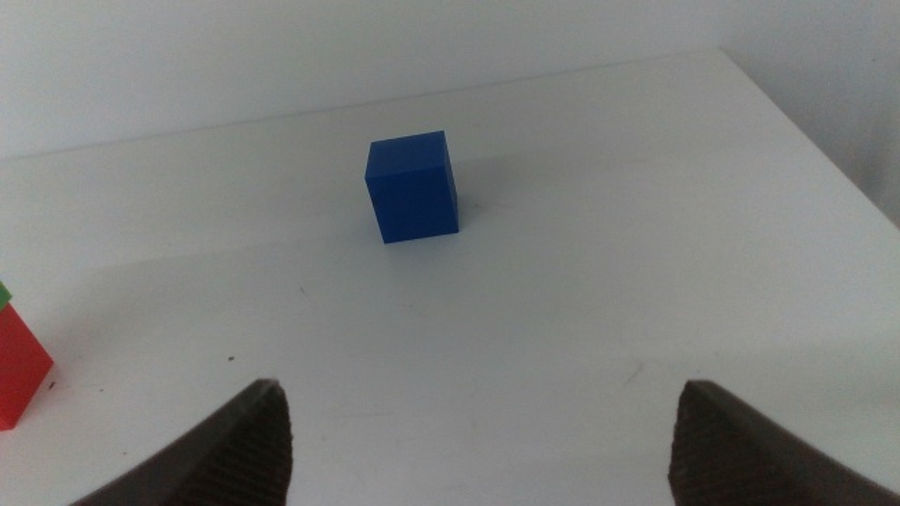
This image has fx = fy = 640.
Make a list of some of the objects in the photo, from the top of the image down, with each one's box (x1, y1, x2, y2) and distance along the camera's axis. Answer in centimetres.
blue cube: [364, 131, 458, 243]; 39.6 cm
red block: [0, 304, 53, 430]; 35.4 cm

